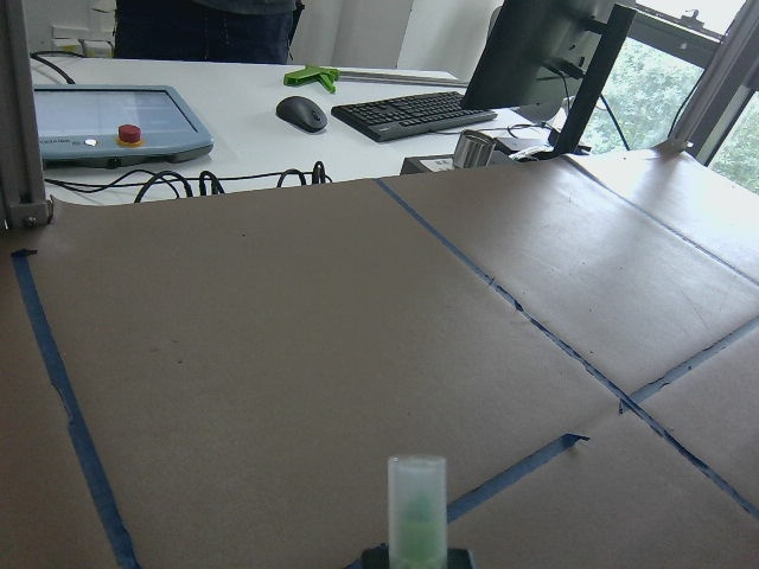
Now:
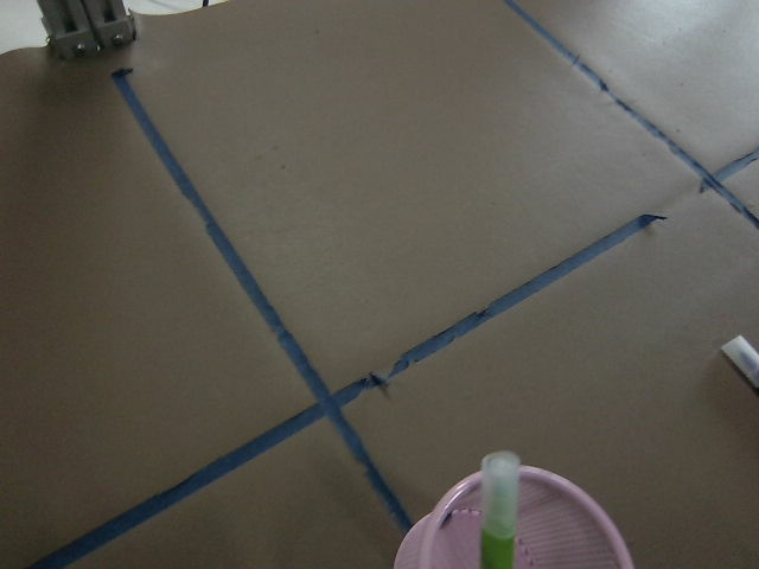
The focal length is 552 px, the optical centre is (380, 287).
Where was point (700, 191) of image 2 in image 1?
[619, 412]
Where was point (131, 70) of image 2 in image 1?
[35, 252]
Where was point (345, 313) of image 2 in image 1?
[222, 541]
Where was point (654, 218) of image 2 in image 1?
[577, 438]
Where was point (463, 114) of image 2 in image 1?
[380, 321]
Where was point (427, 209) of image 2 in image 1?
[336, 416]
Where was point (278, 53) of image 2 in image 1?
[197, 251]
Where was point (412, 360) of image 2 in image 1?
out of view
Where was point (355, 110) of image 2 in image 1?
[269, 310]
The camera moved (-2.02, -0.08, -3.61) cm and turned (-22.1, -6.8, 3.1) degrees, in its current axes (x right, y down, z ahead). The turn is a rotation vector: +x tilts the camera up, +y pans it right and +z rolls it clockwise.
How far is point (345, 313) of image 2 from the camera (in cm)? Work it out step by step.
Match in image 1: (222, 541)
Lens distortion: small
Without the rotation = (222, 541) rotated by (22.1, 6.8, -3.1) degrees = (309, 314)
Disparity in x = 309 − 345 = -36 px
Pixels from centre = 309 − 380 = -71 px
Depth = (focal length × move right − pixels from centre × move ahead) / disparity = (552 × (-2.02) − (-71) × (-3.61)) / (-36) = (-1115.04 − 256.31) / (-36) = -1371.35 / (-36) = 38.1 cm
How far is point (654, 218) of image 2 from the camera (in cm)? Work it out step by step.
Match in image 1: (577, 438)
Lens distortion: small
Without the rotation = (577, 438) rotated by (22.1, 6.8, -3.1) degrees = (651, 210)
Disparity in y = 210 − 218 = -8 px, too small to triangulate
Depth ≈ 45.9 cm
